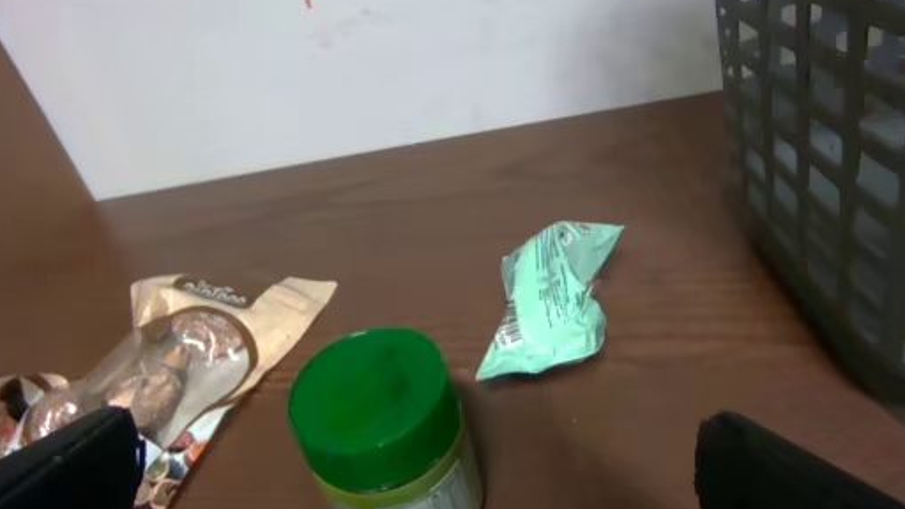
**To put a marker next to the mint packet @ (550,331) on the side nearest the green-lidded jar @ (379,423), should it go on the left or right of the mint packet @ (550,331) in the photo?**
left

**Which way would a fan aimed from the mint packet @ (550,331) at the green-lidded jar @ (379,423) push the air, right or left as seen by the camera?**
left

**If the photo were a map with north at the top, would the green-lidded jar @ (379,423) be south of the mint packet @ (550,331)?**
yes

